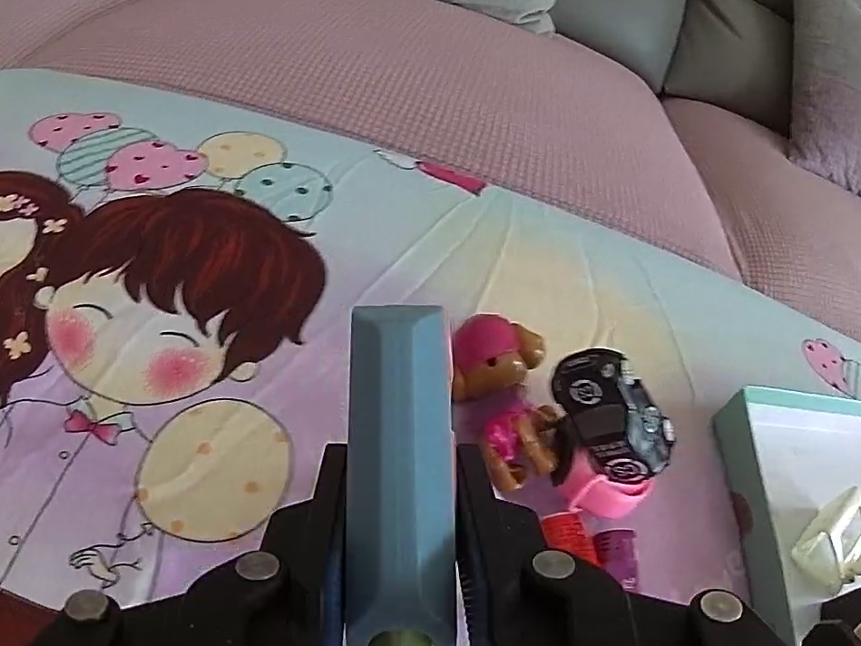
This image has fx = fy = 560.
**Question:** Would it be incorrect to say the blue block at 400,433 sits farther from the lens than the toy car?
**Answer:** Yes.

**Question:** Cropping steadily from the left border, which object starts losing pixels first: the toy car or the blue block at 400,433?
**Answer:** The blue block.

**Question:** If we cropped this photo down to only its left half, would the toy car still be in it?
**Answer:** No.

